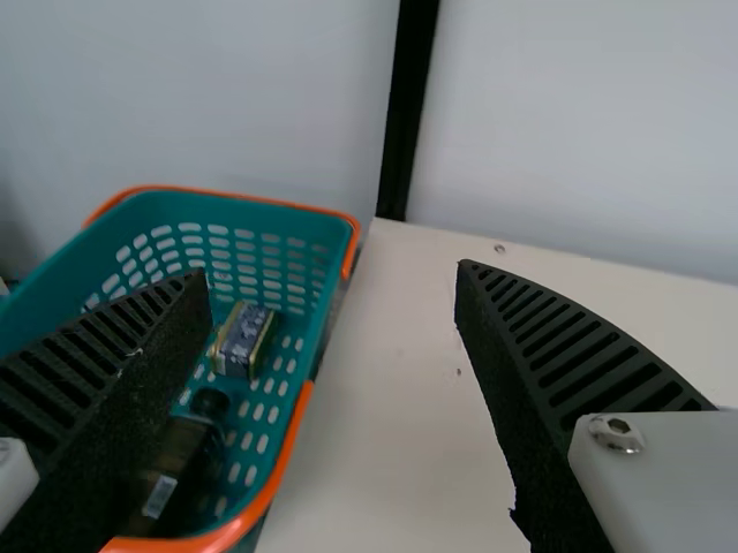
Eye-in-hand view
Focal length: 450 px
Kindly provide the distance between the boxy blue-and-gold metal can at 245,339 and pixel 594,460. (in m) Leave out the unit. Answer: 0.522
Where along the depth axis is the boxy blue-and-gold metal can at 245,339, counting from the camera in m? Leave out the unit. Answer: 0.549
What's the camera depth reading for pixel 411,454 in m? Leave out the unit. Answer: 0.370
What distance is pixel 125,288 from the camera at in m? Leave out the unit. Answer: 0.501
